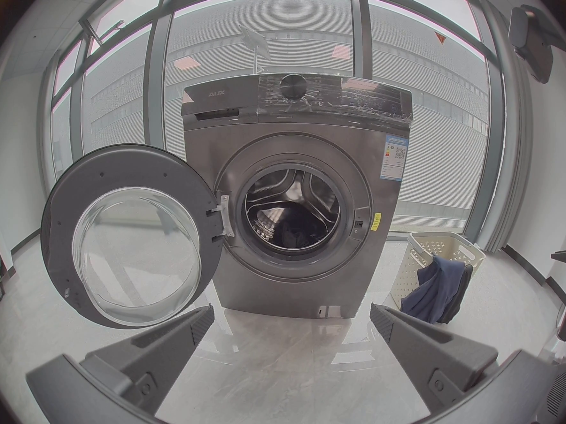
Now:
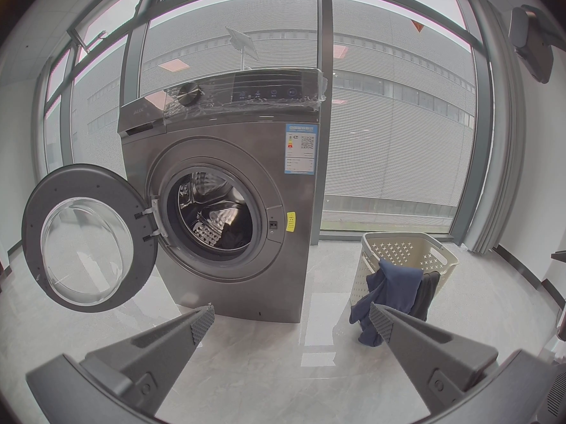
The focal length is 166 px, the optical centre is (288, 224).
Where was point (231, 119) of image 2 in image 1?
[338, 122]
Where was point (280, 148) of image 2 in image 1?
[379, 155]
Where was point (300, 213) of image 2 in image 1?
[384, 214]
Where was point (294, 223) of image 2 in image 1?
[378, 223]
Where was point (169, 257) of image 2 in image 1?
[232, 258]
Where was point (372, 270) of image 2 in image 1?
[423, 265]
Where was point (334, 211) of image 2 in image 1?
hidden
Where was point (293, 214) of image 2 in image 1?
[379, 215]
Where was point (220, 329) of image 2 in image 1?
[277, 330]
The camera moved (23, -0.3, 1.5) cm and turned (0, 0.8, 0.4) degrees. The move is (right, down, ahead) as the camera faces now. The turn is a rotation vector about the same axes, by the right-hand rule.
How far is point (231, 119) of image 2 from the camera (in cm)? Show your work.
Match in image 1: (338, 122)
Lens distortion: too large to triangulate
Depth by eye ≈ 31.6 cm
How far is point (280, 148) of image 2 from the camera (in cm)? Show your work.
Match in image 1: (379, 155)
Lens distortion: too large to triangulate
Depth by eye ≈ 34.2 cm
